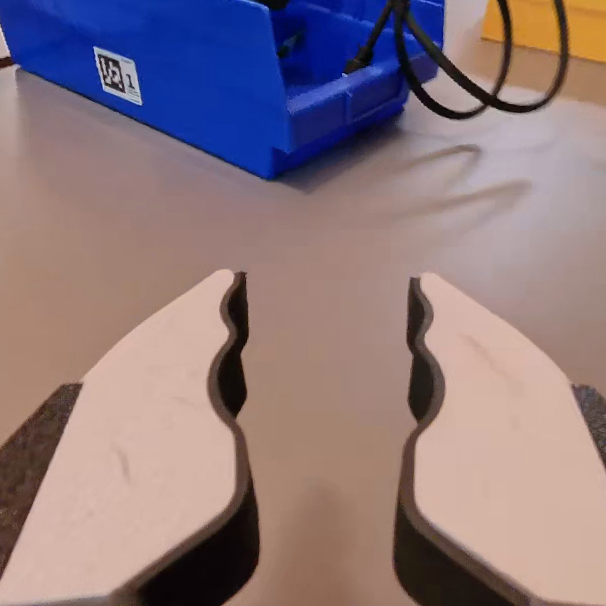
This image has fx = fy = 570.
Query: Less than 0.2 m between the lens and the surface at (225, 234)? Answer yes or no.
Result: No
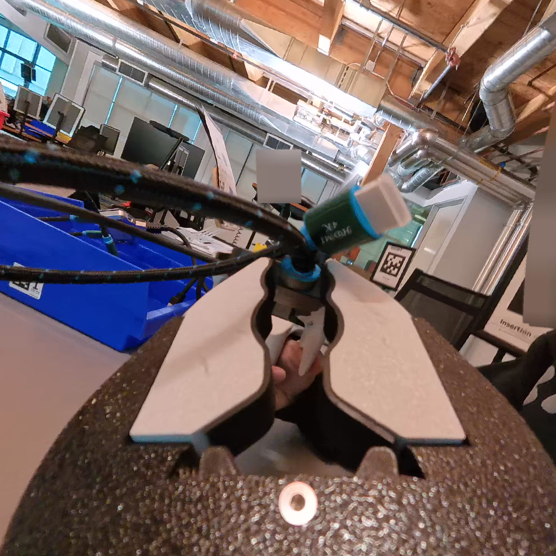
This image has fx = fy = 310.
Query: Less than 0.21 m between the lens and the table located at (0, 360)? Answer yes or no.
Result: No
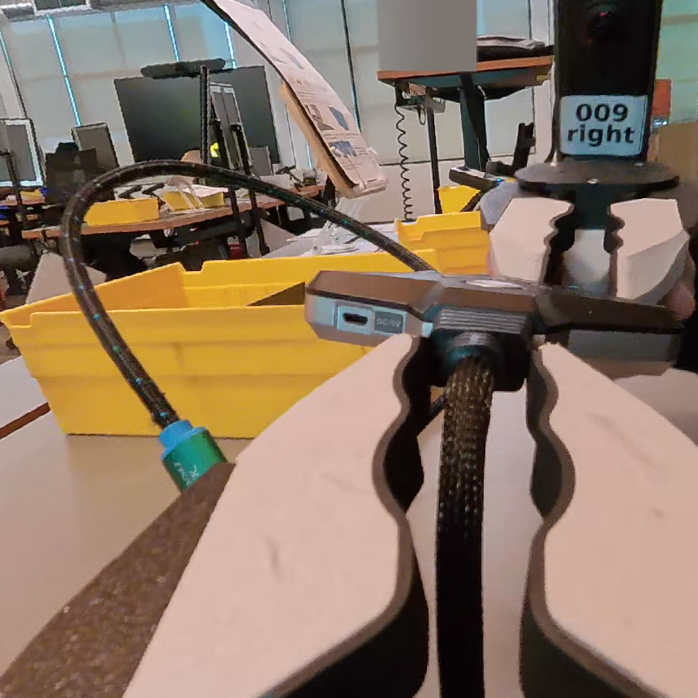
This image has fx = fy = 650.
Query: Less than 0.1 m between the lens and the surface at (584, 560)? Answer yes or no.
Result: Yes
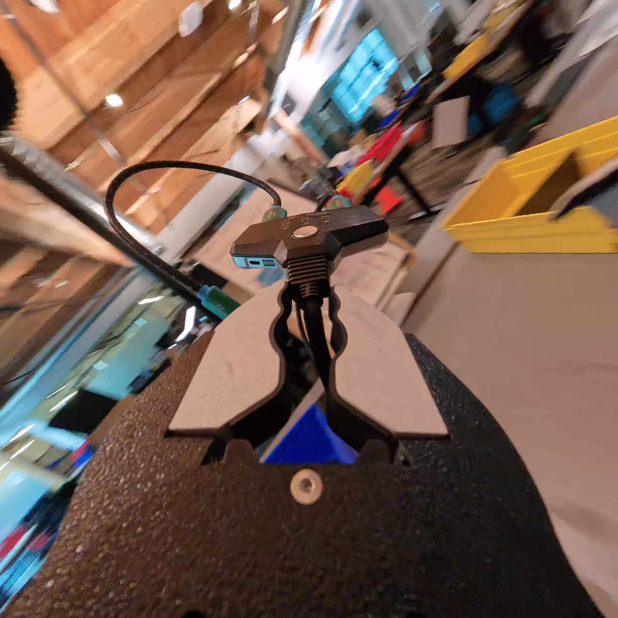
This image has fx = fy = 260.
Query: Less than 2 m between the lens and the surface at (543, 66)? Answer yes or no.
Result: No
